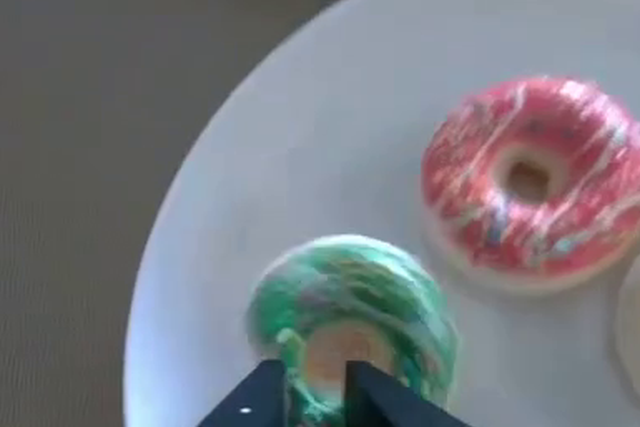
<question>What is the full left/right, up/down, forward/back move of the jaws toward the red-pink tiny donut at x=534, y=155?
[A] right by 47 millimetres, down by 42 millimetres, forward by 24 millimetres [B] left by 47 millimetres, up by 42 millimetres, forward by 24 millimetres [C] left by 47 millimetres, down by 42 millimetres, forward by 24 millimetres [D] right by 47 millimetres, up by 42 millimetres, forward by 24 millimetres</question>
<answer>[D]</answer>
<question>How long is a straight line from the fingertips to the tiny green donut at x=353, y=328? [millimetres]</question>
<answer>13 millimetres</answer>
